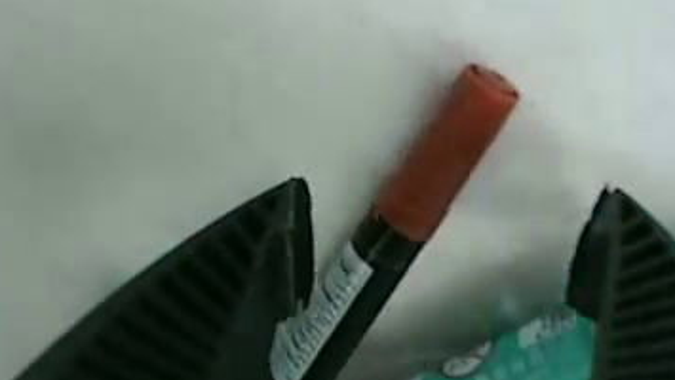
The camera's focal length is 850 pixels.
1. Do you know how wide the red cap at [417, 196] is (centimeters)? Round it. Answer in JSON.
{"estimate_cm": 1}
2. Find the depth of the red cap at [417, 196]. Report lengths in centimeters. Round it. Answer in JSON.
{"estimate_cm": 14}
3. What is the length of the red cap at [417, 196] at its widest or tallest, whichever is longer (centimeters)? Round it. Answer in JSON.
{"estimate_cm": 3}
